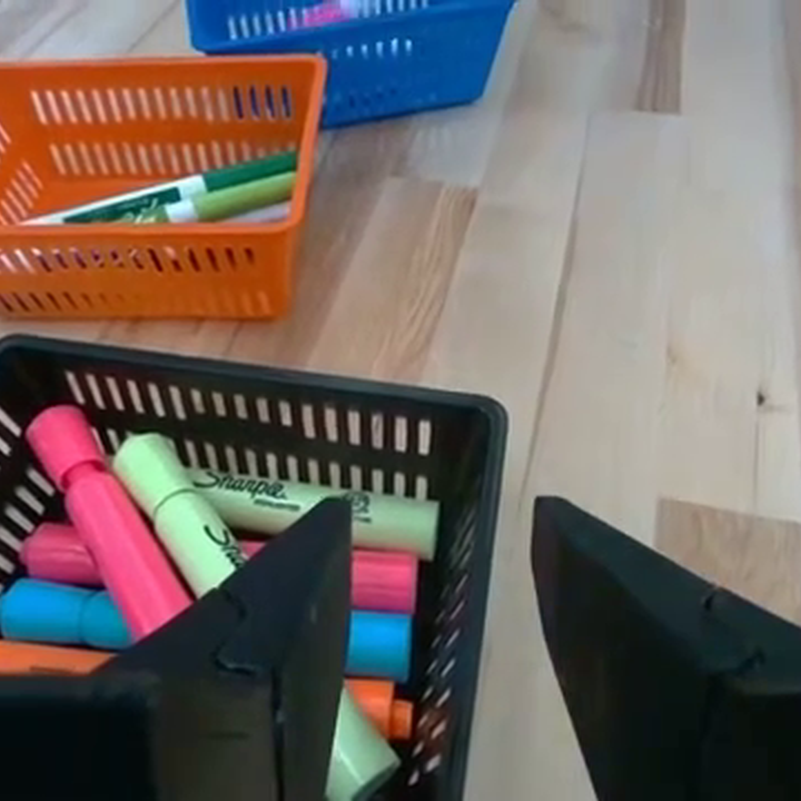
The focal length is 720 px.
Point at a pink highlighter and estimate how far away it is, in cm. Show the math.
Location: (125, 557)
Opposite edges: (78, 533), (132, 501)
Span in the image = sqrt((132 - 78)^2 + (533 - 501)^2) = 63 px
Physical span ≈ 1.7 cm
Depth = focal length * physical span / span in the image = 720 * 1.7 / 63 = 19.4 cm
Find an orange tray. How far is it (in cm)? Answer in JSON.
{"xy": [67, 132], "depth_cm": 32.8}
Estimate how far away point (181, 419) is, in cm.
22.1
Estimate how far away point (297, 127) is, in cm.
32.0
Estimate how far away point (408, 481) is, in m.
0.22
